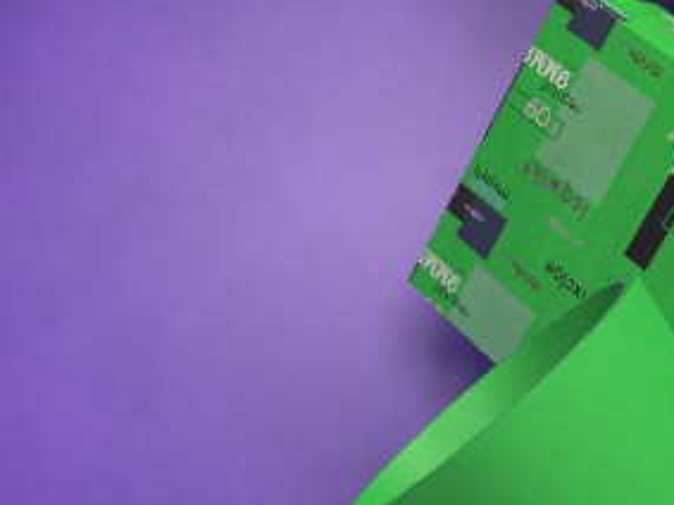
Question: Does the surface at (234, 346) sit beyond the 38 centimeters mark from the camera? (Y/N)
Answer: Y

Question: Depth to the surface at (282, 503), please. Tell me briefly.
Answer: Approximately 51.6 centimeters.

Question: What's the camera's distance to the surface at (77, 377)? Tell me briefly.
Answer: 52.3 centimeters.

